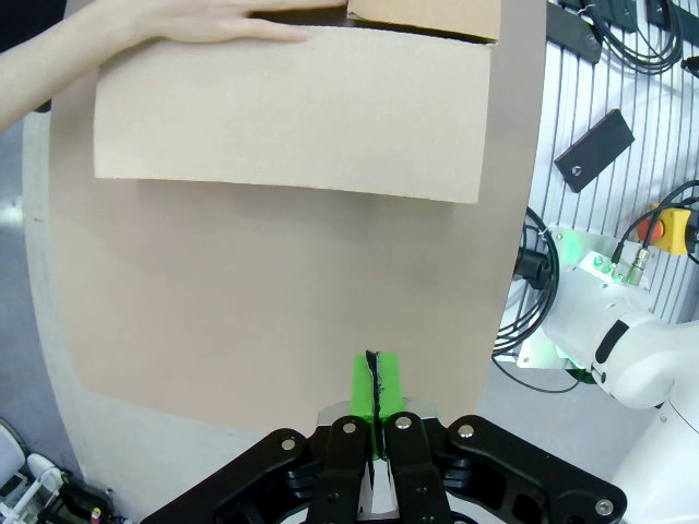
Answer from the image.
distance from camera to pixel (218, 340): 42.6 cm
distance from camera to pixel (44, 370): 129.2 cm
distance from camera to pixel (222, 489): 8.5 cm
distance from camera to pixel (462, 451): 9.3 cm
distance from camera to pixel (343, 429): 10.6 cm
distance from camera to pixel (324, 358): 44.3 cm
